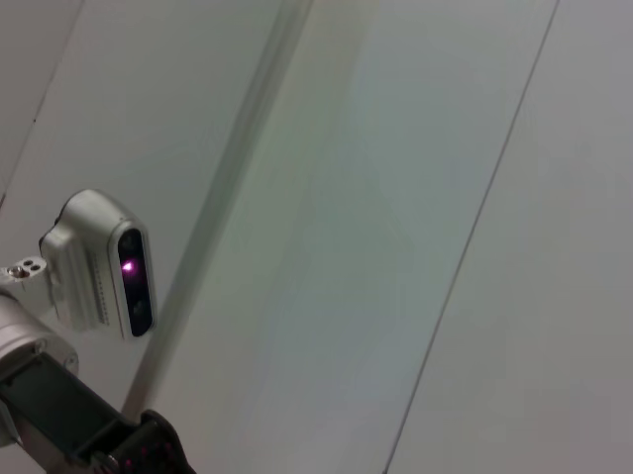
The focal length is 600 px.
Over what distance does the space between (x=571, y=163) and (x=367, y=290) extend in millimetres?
233

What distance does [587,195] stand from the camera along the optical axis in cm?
40.4

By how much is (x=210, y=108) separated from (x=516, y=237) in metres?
0.538

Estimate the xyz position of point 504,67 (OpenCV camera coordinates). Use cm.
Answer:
(16.7, -15.1, 53.6)

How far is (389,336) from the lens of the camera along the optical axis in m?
0.530

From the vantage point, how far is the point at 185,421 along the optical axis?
77.0 centimetres

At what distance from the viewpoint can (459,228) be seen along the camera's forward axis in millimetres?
502

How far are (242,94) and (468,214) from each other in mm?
446

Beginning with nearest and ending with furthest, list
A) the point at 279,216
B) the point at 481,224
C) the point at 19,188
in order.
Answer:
the point at 481,224
the point at 279,216
the point at 19,188

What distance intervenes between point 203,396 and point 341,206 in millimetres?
303

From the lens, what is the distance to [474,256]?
47.0 cm

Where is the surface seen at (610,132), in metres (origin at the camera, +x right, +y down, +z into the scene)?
(0.199, -0.071, 0.409)

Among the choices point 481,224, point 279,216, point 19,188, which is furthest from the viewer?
point 19,188

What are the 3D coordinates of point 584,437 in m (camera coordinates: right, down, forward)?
(0.157, 0.117, 0.351)

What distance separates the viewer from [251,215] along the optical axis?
80.3 centimetres

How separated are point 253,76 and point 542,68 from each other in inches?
17.57

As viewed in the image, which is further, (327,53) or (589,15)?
(327,53)

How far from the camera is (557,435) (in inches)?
14.34

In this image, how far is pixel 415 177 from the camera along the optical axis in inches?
23.18

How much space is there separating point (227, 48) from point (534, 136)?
51.5cm

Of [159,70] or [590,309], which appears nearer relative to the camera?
[590,309]

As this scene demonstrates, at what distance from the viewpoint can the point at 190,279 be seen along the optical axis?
33.54 inches

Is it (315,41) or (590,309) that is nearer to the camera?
(590,309)
